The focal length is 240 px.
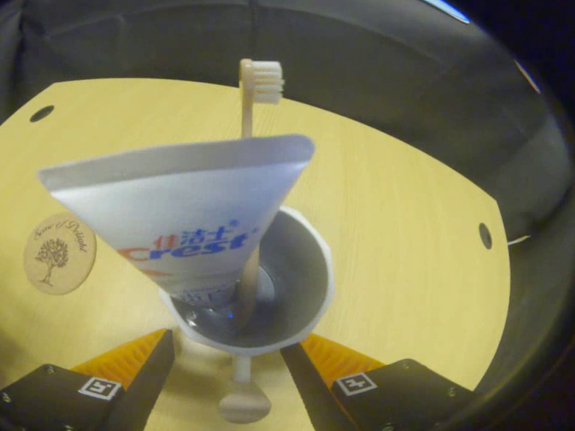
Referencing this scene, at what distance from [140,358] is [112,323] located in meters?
0.08

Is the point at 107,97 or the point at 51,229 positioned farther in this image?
the point at 107,97

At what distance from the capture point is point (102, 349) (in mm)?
114

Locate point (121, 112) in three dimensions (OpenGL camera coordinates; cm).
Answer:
(-23.0, 18.0, -25.2)

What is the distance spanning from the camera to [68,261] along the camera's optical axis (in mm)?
136

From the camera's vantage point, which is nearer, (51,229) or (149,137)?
(51,229)

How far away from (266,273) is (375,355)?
0.14 m

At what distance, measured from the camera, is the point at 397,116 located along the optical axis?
0.36 metres

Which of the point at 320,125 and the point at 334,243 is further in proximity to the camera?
the point at 320,125

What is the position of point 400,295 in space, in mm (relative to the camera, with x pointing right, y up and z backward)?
(125, -90, -216)

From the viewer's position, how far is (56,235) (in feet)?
0.47

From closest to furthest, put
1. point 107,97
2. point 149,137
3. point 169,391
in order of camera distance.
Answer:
point 169,391
point 149,137
point 107,97

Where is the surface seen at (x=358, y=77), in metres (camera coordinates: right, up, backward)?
(0.136, 0.256, -0.319)

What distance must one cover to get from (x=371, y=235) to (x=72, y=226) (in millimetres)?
306

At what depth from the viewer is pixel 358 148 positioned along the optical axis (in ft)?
1.06

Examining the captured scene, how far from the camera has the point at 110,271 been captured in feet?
0.50

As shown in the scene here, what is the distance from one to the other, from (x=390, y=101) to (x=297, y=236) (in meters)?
0.37

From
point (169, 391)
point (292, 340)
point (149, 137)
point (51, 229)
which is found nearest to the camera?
point (292, 340)

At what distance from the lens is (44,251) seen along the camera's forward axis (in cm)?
12.9

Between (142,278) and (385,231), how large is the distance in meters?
0.25

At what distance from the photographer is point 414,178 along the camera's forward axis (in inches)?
12.75

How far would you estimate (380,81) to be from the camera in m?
0.31

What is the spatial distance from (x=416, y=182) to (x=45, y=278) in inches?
18.69
